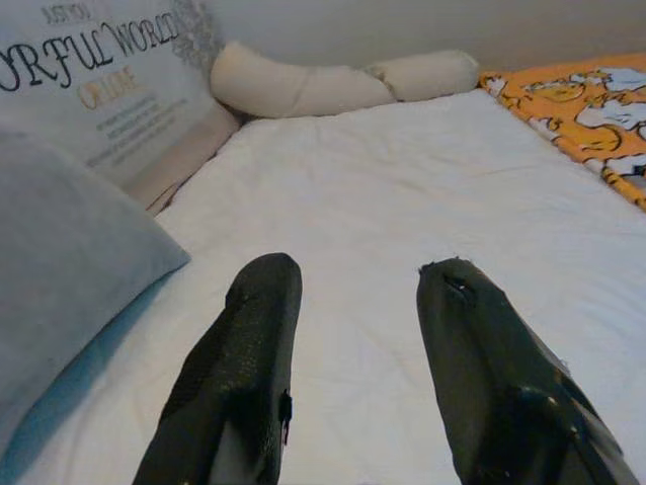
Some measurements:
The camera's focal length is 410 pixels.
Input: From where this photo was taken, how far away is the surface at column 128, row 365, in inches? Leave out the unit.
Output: 17.3
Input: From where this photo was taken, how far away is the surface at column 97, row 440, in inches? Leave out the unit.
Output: 14.4
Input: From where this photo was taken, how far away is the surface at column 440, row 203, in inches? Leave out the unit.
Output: 25.6
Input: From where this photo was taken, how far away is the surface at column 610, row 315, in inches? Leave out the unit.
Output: 16.0
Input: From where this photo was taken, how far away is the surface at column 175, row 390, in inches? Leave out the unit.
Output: 2.5
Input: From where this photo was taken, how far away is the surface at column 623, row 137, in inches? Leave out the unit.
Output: 28.4
